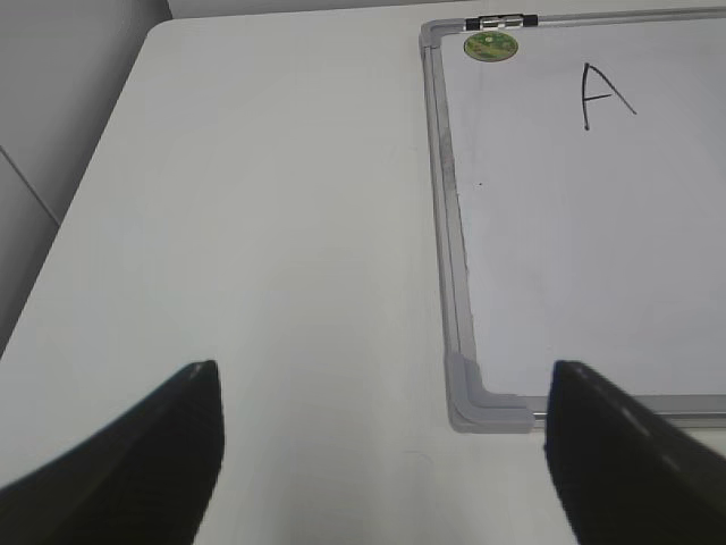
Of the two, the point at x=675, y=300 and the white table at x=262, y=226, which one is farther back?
the white table at x=262, y=226

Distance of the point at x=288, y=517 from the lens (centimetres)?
around 32.1 centimetres

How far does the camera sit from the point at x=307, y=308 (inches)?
around 16.0 inches

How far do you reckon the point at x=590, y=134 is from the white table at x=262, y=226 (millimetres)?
around 296 millimetres

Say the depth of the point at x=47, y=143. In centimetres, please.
around 52.8 centimetres

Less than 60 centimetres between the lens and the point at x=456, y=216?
yes

